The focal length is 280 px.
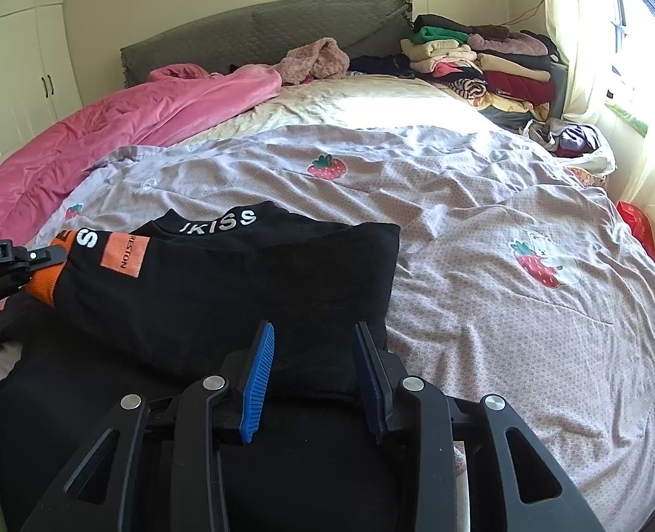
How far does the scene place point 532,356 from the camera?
16.4 centimetres

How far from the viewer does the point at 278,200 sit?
1.111 feet

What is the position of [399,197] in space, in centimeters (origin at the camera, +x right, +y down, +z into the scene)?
(8.9, -8.4, 33.3)

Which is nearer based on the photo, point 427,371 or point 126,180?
point 427,371

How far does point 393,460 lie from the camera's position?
129 millimetres

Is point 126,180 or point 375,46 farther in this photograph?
point 375,46

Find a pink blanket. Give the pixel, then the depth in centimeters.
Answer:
(132,121), 60.7 centimeters

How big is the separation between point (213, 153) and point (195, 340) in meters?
0.417

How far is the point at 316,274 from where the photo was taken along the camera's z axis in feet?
0.756

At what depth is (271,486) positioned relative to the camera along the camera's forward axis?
11.6 centimetres

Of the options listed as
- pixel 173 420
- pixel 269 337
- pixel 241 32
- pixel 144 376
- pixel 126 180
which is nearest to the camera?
pixel 173 420

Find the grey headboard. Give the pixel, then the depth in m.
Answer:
(247, 34), 1.355 m

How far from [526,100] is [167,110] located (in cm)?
176.7

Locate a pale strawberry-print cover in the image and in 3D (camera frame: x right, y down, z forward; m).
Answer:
(475, 244), at (0.151, -0.021, 0.256)

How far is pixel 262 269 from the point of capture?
0.245m

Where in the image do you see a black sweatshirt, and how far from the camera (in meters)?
(233,281), 0.239 meters

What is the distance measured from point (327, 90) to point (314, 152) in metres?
0.819

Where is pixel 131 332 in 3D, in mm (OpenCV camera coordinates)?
(-164, 57, 190)

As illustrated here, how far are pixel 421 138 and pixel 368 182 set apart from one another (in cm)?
23.4

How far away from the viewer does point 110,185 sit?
0.503 meters

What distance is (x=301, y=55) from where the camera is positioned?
1265 millimetres

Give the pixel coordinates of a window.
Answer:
(635, 29)
